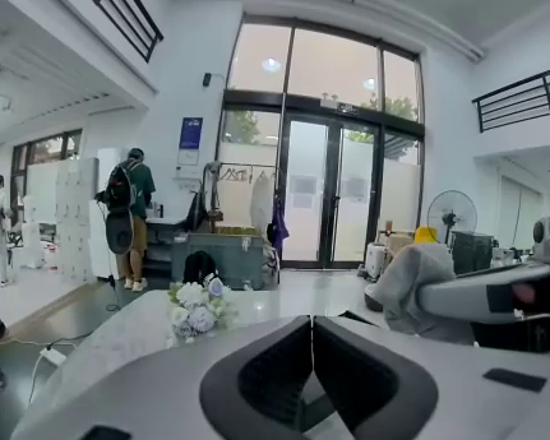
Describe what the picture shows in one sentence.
A black gripper is held over a pale surface with a bunch of flowers on it, in a bright, high-ceilinged room where a person with a backpack stands near tall glass doors.

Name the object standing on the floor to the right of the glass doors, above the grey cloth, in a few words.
An electric fan

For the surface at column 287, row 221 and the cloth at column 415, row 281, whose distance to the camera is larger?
The surface at column 287, row 221

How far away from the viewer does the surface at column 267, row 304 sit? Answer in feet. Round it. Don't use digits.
Two feet

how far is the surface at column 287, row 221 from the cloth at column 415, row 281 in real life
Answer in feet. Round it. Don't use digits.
Nine feet

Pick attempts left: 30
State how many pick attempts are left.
There are 30 pick attempts left.

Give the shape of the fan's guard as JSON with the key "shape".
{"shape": "round"}

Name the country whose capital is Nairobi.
Kenya

